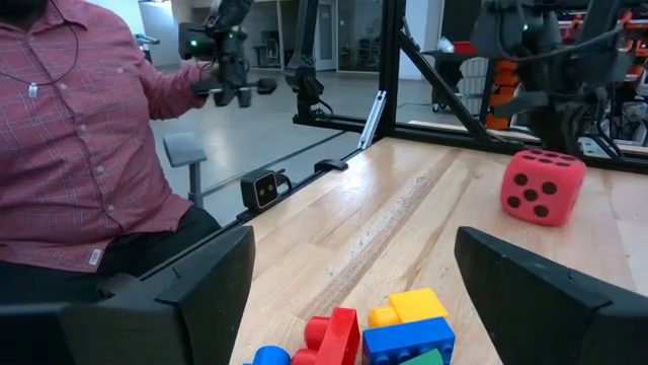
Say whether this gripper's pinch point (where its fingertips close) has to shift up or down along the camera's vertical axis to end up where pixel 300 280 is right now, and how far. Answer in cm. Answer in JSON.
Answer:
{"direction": "down", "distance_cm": 8.0}

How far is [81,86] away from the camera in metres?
0.450

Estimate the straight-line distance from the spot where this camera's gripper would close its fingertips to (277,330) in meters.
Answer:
0.205

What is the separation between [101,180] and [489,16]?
57.1 cm

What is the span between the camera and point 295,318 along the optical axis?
288 mm

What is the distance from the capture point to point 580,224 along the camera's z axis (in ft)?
1.392

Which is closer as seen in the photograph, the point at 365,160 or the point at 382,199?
the point at 382,199

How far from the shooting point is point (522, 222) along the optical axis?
1.414ft

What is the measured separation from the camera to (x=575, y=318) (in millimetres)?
62

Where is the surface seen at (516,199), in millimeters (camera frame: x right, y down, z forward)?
(251, 21, 429)

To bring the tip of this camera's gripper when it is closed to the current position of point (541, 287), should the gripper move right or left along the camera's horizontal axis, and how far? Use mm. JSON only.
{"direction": "right", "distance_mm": 36}

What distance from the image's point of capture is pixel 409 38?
2.261 ft

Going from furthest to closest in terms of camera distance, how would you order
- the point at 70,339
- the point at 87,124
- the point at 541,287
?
the point at 87,124 → the point at 541,287 → the point at 70,339

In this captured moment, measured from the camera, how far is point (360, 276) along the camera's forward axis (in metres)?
0.338

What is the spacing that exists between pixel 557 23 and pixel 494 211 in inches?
10.29

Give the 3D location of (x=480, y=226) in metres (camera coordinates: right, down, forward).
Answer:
(0.200, 0.056, 0.422)

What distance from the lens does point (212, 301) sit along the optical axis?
0.077 metres

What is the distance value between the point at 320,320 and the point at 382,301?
0.270ft

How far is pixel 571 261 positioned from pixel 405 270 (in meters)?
0.186

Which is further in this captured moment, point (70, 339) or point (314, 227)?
point (314, 227)

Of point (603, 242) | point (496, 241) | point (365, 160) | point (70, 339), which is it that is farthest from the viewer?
point (365, 160)

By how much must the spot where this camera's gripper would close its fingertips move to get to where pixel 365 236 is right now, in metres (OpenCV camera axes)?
(0.038, 0.047, 0.296)

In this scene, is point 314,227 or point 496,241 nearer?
point 496,241

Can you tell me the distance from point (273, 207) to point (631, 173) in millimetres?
623

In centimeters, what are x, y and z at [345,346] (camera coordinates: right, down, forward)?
(1.2, 10.2, 20.4)

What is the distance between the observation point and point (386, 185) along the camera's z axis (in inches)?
21.43

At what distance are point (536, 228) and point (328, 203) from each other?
27.5 centimetres
